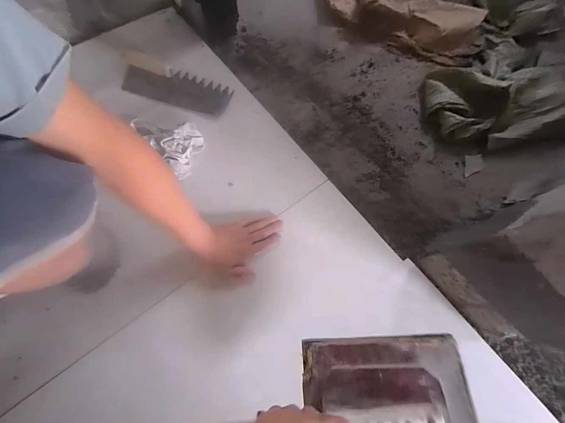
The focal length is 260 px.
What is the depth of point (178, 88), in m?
0.608
